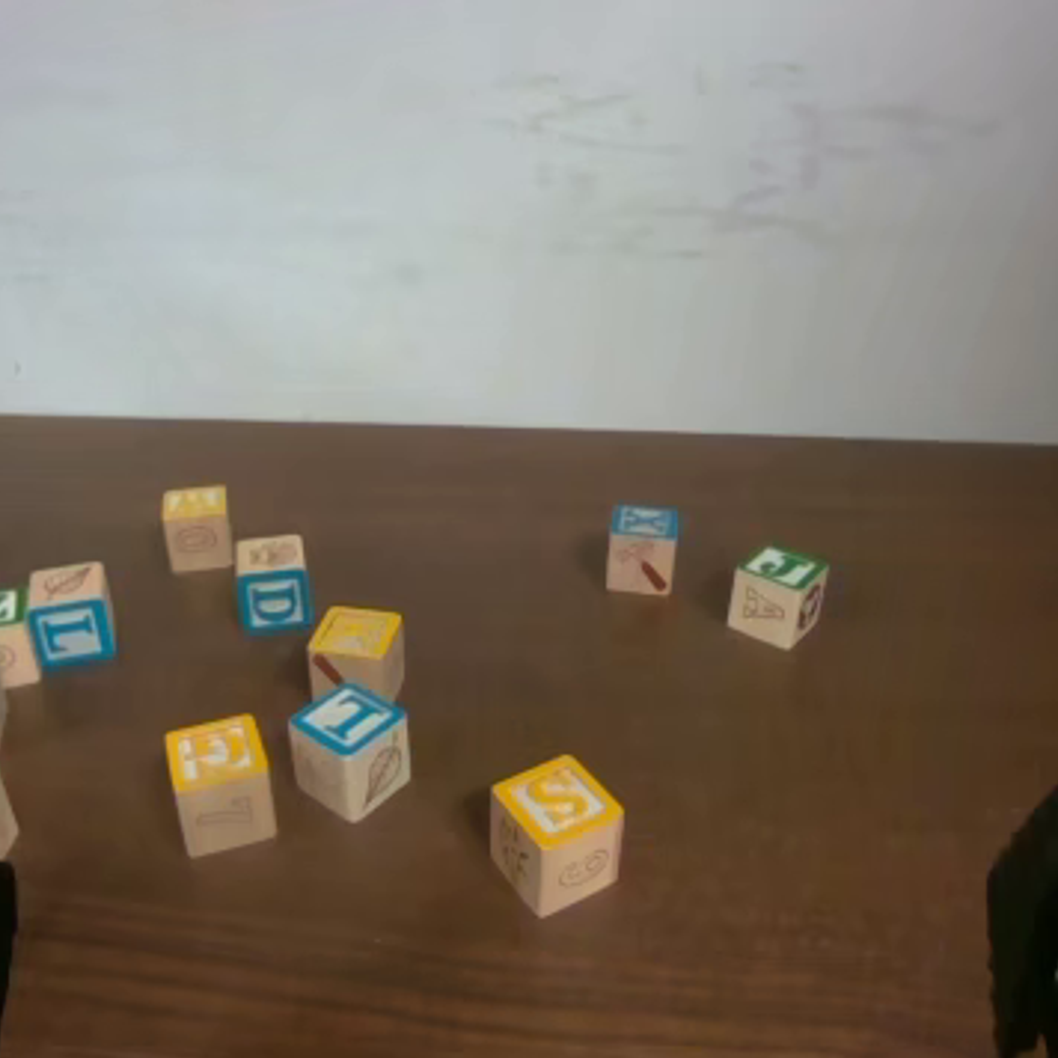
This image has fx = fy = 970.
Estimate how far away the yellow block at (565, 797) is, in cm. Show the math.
True size ~ 2.9 cm
Endpoints: (519, 818), (598, 783)
Apparent size = sqrt((598 - 519)**2 + (818 - 783)**2) = 86 px
Distance = focal length * true size / apparent size = 970 * 2.9 / 86 = 32.7 cm
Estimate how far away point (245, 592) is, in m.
0.429
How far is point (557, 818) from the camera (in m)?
0.295
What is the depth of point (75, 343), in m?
0.640
